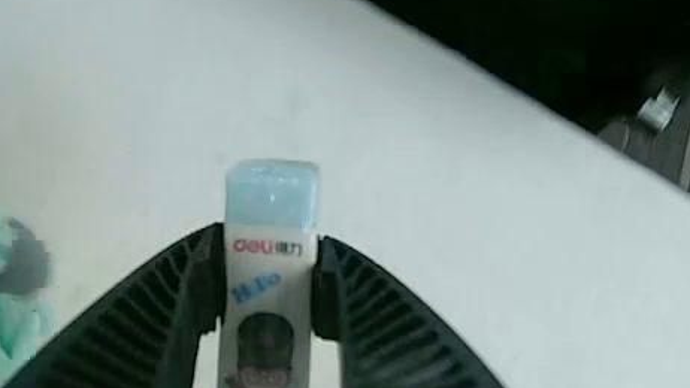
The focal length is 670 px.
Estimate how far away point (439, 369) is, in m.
0.093
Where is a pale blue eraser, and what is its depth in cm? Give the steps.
Position in the image: (269, 302)
Edges: (221, 330), (309, 334)
Size in pixels = √((309 - 221)² + (334 - 330)²) = 88 px
Actual size ≈ 1.7 cm
Depth = focal length × actual size / size in pixels = 670 × 1.7 / 88 = 12.9 cm
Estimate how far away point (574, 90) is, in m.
0.621
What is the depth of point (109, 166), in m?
0.356
